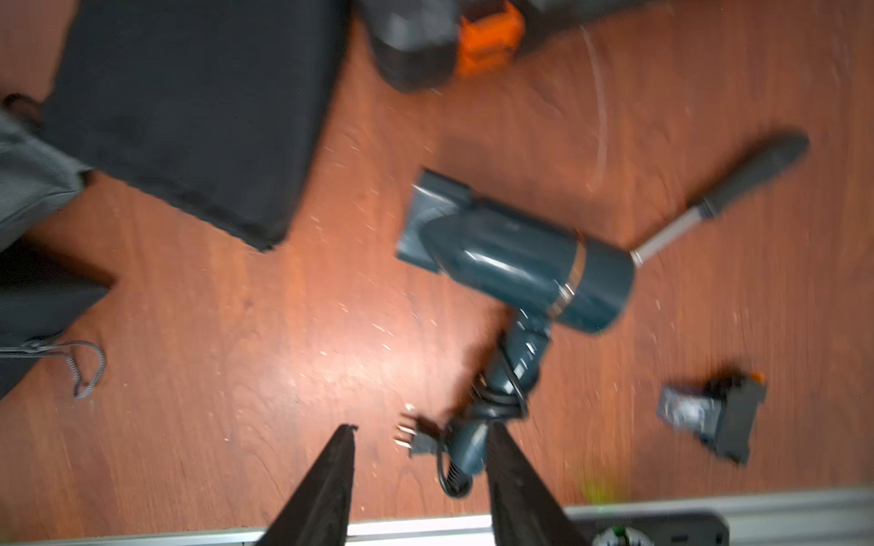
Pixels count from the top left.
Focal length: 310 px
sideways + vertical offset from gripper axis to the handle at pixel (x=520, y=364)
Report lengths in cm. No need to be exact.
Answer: 7cm right / 7cm down
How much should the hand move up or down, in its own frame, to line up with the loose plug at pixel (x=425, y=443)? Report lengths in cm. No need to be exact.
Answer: 17cm down
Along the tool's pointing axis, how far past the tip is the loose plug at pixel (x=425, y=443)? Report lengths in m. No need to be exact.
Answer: Roughly 0.12m
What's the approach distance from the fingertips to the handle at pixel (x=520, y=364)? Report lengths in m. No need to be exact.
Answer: Roughly 0.11m
